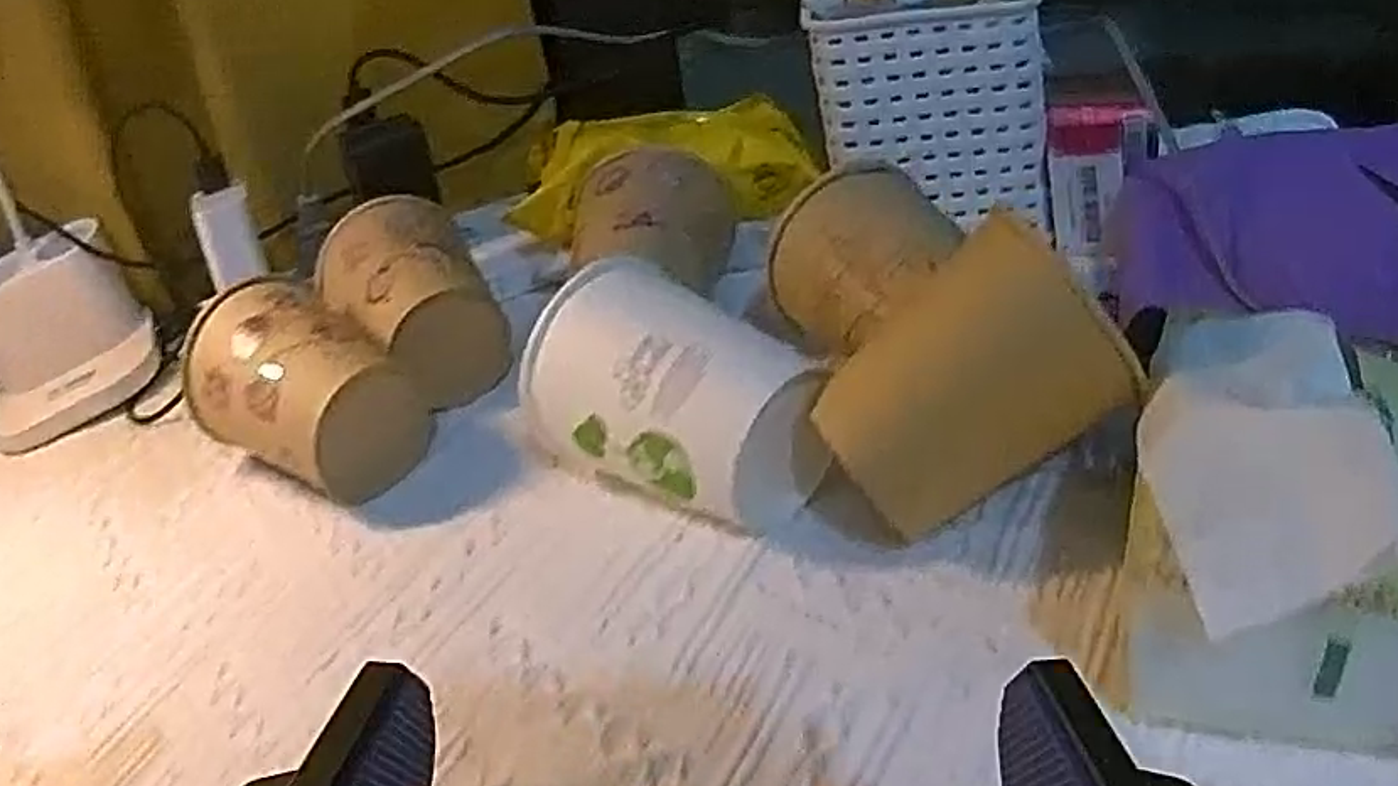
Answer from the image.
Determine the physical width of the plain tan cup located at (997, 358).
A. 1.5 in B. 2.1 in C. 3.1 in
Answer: C
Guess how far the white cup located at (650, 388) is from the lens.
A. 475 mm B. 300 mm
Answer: B
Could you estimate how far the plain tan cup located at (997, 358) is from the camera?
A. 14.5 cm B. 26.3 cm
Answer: B
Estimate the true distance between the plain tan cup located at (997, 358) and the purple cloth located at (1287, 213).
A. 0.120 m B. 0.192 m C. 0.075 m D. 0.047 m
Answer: B
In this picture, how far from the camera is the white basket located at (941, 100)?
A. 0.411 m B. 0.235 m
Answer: A
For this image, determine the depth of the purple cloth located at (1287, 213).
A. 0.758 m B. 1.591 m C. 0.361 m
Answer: C
